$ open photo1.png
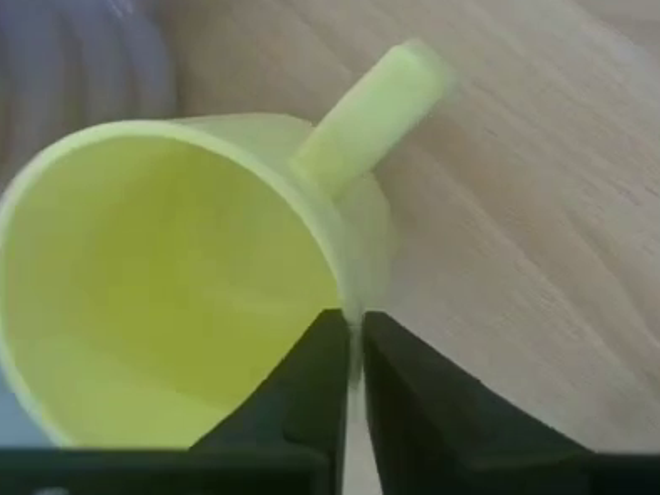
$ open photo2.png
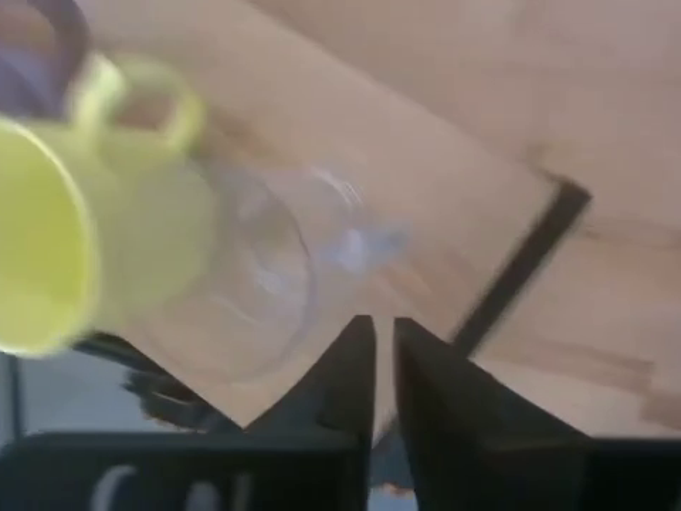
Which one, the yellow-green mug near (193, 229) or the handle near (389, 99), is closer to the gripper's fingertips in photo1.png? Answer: The handle.
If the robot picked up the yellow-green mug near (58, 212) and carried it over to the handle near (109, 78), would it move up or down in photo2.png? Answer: Up.
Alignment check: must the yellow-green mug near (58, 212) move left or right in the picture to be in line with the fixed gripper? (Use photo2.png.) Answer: Right.
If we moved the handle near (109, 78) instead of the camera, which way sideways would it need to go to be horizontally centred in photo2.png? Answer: Right.
